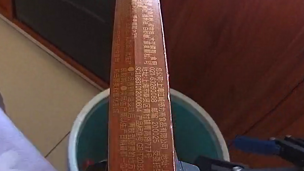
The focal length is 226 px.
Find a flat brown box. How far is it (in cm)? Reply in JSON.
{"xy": [143, 116], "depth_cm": 7.8}
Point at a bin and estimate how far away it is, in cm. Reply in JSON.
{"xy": [193, 131], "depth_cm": 38.0}
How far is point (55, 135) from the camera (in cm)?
70.6
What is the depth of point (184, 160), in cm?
42.7
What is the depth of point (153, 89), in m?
0.083
